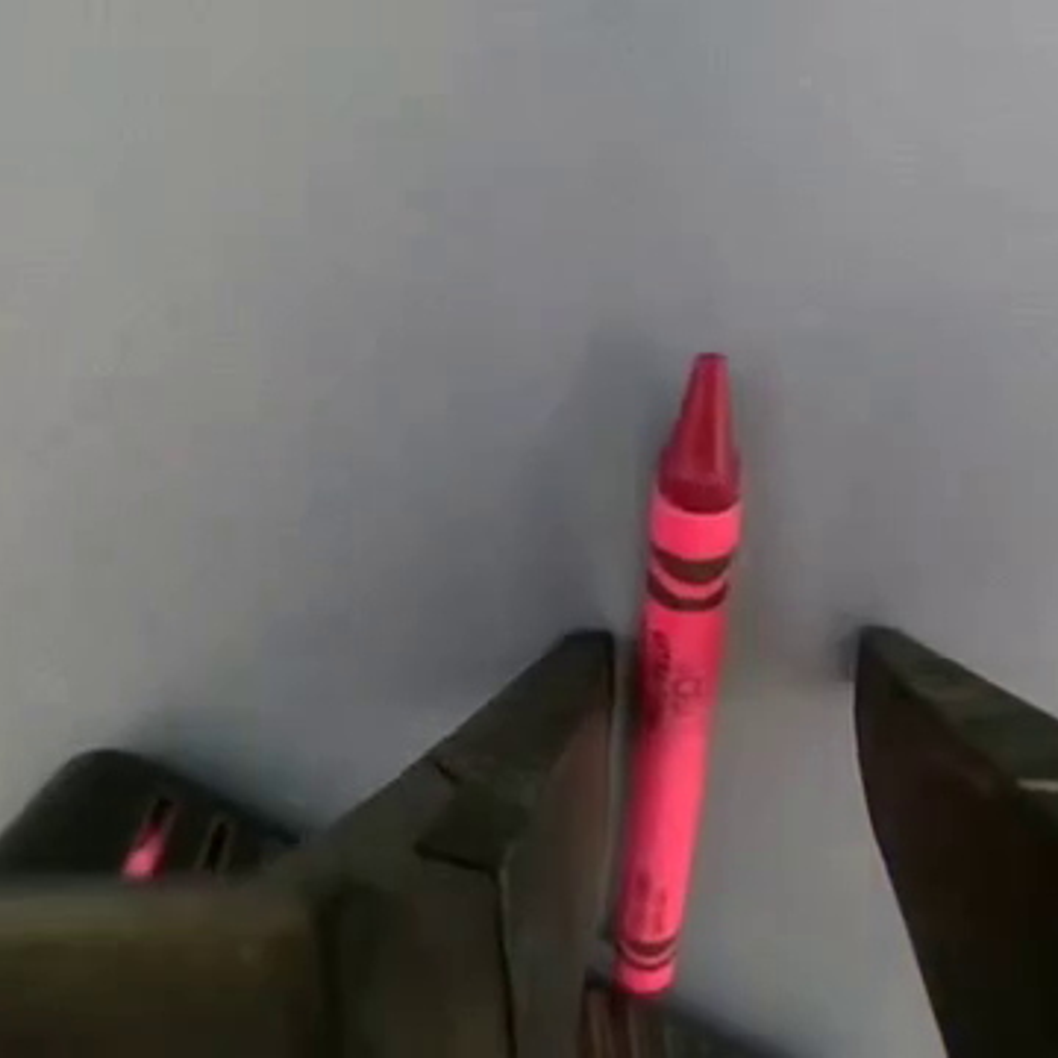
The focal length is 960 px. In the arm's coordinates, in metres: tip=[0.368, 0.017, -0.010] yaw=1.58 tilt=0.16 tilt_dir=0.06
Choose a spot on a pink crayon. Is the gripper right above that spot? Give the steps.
Pink crayon: pixel (680, 677)
Spot straight below the gripper: (724, 689)
Gap right in the picture ≈ -0.006 m
Gap up in the picture ≈ 0.009 m
Picture right, in the arm's axes = (cos(yaw), sin(yaw)) = (cos(1.58), sin(1.58)) = (-0.009, 1.000)
Picture up, in the arm's axes = (-sin(yaw), cos(yaw)) = (-1.000, -0.009)
Move = gap right * picture right + gap up * picture up = -0.006 * (-0.009, 1.000) + 0.009 * (-1.000, -0.009) = (-0.009, -0.006) m
Target = tip + move = (0.368, 0.017) + (-0.009, -0.006) = (0.359, 0.011) m
Length of the move = sqrt((-0.009)^2 + (-0.006)^2) = 0.011 m
Lined up (within 0.02 m)? 0.011 < 0.02, so yes
